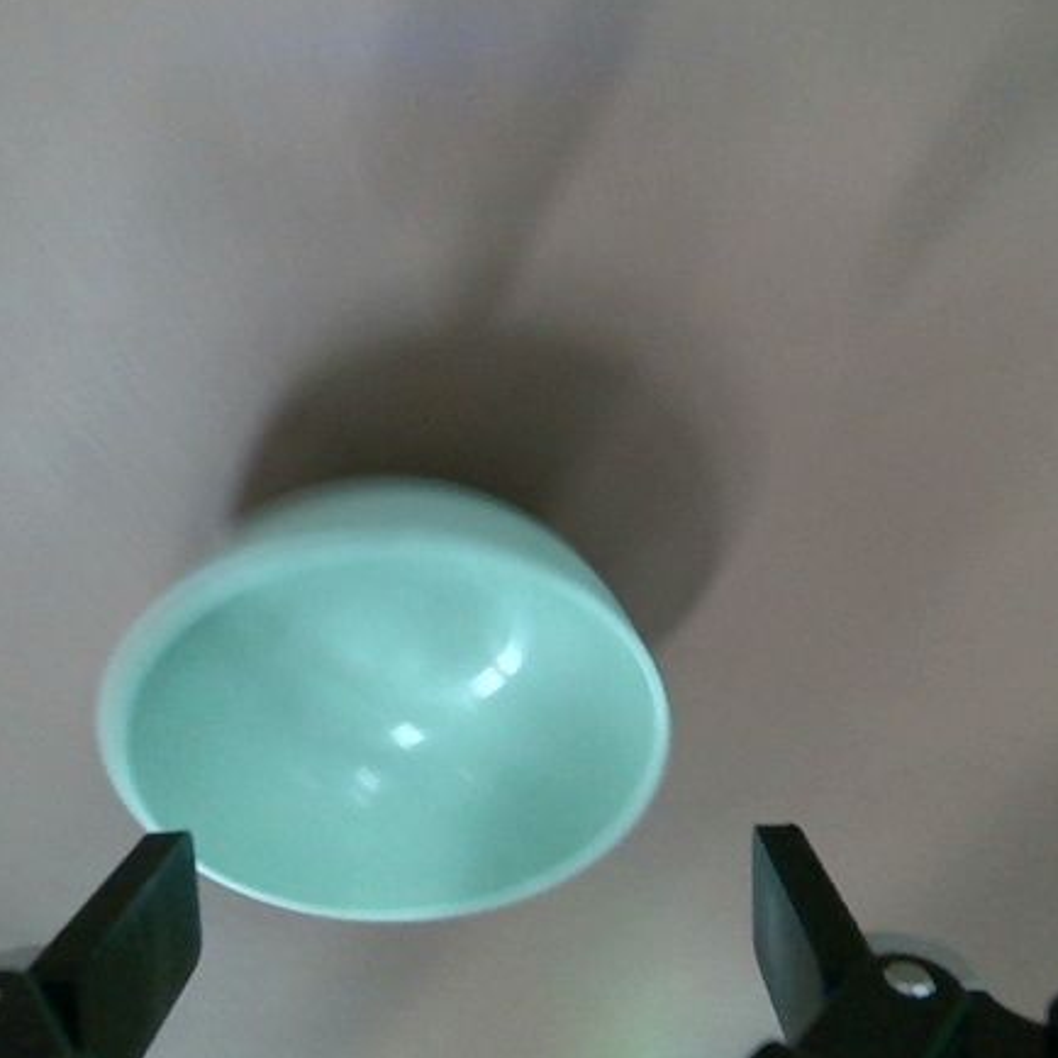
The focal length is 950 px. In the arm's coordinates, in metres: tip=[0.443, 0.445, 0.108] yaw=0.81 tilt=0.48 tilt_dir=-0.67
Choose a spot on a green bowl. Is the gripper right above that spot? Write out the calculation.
Green bowl: at (393, 710)
Where the gripper would land: (477, 498)
Error right in the image ≈ -0.027 m
Error up in the image ≈ -0.066 m
Image right, in the arm's axes = (cos(yaw), sin(yaw)) = (cos(0.81), sin(0.81)) = (0.689, 0.724)
Image up, in the arm's axes = (-sin(yaw), cos(yaw)) = (-0.724, 0.689)
Move = error right · image right + error up · image up = -0.027 · (0.689, 0.724) + (-0.066) · (-0.724, 0.689) = (0.029, -0.065) m
Goal = tip + move = (0.443, 0.445) + (0.029, -0.065) = (0.472, 0.380) m
Length of the move = √(0.029² + (-0.065)²) = 0.071 m
Lined up (within 0.02 m)? 0.071 ≥ 0.02, so no
